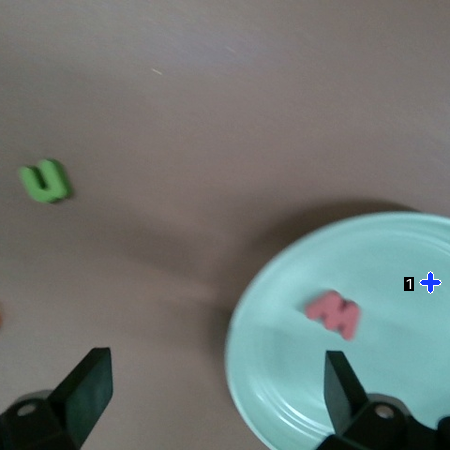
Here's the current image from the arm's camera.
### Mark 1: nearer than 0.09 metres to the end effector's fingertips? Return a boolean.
false

